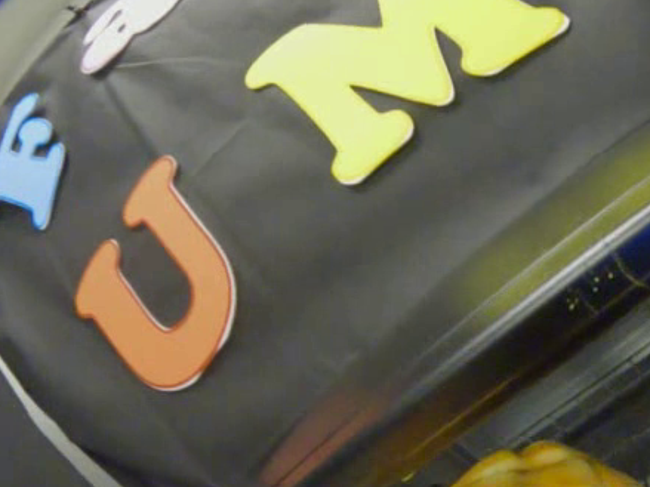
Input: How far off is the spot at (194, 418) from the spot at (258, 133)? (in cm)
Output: 44.0 cm
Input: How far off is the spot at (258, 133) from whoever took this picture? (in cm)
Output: 64.6 cm
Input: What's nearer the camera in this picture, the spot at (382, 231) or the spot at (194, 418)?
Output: the spot at (382, 231)
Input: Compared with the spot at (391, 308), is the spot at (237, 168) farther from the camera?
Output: yes
